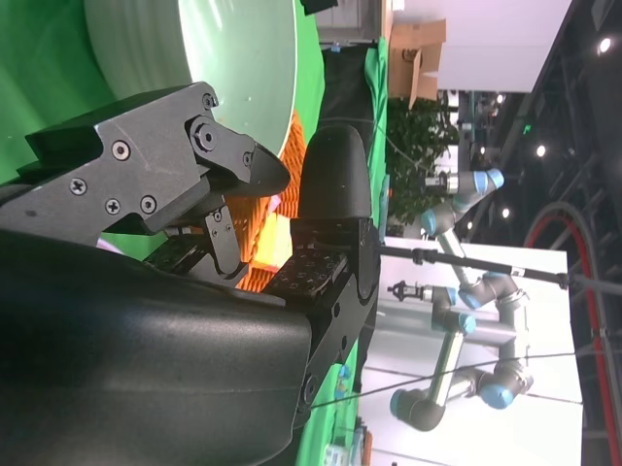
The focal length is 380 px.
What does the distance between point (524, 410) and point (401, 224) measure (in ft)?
9.278

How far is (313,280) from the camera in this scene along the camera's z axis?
13.4 cm

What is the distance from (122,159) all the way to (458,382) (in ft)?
5.726

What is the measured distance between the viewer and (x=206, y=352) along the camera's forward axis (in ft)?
0.253

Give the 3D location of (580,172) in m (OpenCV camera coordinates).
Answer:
(2.974, -0.675, 4.203)

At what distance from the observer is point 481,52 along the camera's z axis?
8.127 ft

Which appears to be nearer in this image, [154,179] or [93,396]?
[93,396]

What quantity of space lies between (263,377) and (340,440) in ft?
3.498

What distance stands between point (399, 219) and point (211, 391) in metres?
4.440

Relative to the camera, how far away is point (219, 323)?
0.080m

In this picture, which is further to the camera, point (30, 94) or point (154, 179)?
point (30, 94)

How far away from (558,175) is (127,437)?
5479 mm

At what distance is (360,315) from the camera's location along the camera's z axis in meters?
0.149

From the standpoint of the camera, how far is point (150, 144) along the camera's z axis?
9.9cm

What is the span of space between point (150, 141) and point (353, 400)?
1.327 meters

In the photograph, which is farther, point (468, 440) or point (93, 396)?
point (468, 440)

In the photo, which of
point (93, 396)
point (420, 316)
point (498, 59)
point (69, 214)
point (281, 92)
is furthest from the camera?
point (498, 59)

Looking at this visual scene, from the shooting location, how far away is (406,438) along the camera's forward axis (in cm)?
176.2

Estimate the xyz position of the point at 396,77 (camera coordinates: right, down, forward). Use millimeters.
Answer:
(517, -1002, 2429)

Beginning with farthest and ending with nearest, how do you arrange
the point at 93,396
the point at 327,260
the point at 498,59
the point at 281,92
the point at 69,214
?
the point at 498,59, the point at 281,92, the point at 327,260, the point at 69,214, the point at 93,396

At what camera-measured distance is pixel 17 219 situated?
0.244 ft

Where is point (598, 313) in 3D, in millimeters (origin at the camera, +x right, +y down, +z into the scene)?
(2714, 778, 3596)

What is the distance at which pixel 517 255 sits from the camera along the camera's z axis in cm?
196.6
